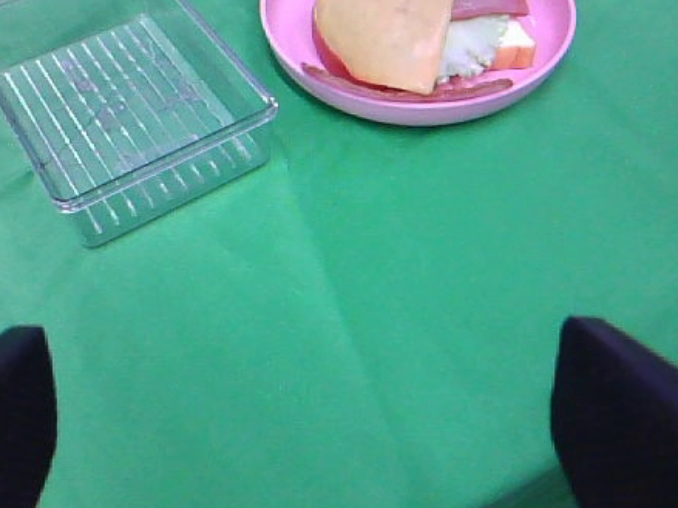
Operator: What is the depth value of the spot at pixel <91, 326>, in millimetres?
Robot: Looks like 398 millimetres.
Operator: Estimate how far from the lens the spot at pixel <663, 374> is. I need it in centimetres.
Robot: Roughly 10.2 centimetres from the viewpoint.
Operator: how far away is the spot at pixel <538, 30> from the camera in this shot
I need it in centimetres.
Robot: The spot at pixel <538, 30> sits about 50.9 centimetres away.
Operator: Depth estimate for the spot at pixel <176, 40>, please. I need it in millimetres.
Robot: About 509 millimetres.
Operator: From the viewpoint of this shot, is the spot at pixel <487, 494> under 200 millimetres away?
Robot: nope
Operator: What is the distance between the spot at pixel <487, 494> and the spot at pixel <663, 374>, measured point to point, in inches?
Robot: They're about 10.8 inches apart.
